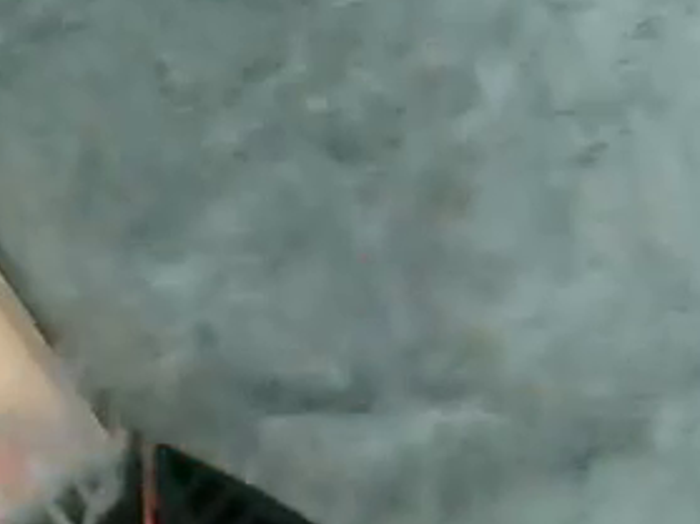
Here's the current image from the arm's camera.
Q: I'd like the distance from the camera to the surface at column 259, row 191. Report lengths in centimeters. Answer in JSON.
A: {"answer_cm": 15.6}
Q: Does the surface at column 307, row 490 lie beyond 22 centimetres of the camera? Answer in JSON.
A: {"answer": false}
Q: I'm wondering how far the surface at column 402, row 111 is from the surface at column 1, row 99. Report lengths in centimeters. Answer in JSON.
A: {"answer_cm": 5.5}
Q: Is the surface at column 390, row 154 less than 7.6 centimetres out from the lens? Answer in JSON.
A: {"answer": false}
